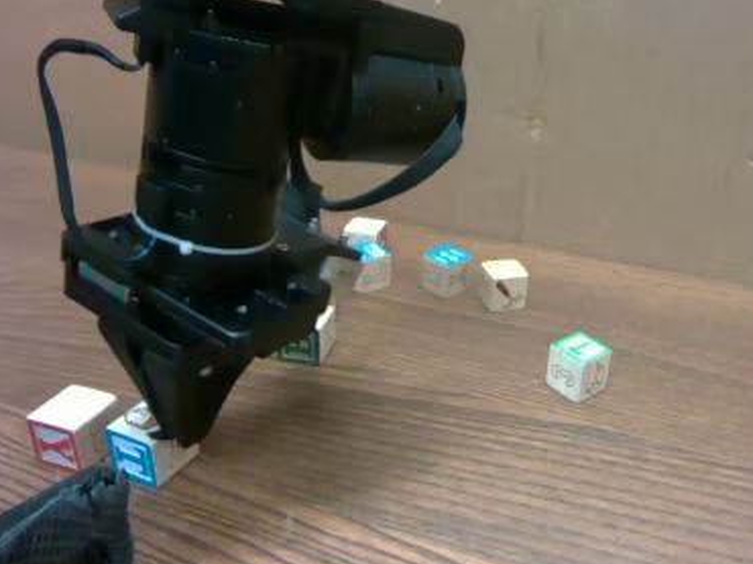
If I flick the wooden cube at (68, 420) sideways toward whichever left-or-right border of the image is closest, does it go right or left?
Left
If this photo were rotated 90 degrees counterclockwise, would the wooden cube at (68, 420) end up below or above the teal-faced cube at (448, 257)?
Below
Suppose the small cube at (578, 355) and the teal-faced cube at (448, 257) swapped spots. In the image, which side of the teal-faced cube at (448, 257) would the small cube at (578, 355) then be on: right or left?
Left
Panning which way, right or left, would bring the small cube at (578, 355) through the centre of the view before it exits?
Right
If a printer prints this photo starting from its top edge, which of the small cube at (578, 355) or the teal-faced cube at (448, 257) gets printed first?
The teal-faced cube
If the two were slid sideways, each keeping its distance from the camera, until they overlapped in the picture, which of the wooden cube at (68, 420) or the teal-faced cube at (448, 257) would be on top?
The wooden cube
